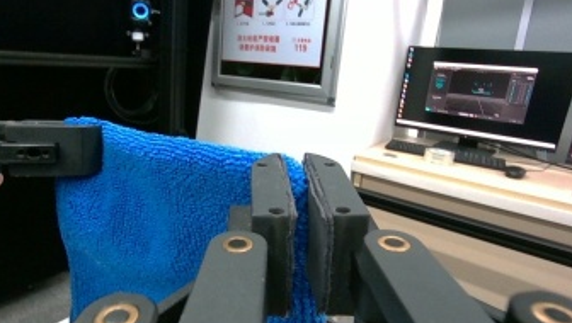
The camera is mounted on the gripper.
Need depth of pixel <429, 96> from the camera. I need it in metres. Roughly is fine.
1.65
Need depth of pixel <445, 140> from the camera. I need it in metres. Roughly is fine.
1.77
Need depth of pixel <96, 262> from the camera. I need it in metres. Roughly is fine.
0.17
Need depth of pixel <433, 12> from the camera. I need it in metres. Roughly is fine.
1.80
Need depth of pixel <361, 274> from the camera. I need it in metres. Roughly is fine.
0.07
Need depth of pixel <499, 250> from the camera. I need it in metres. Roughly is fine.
1.24
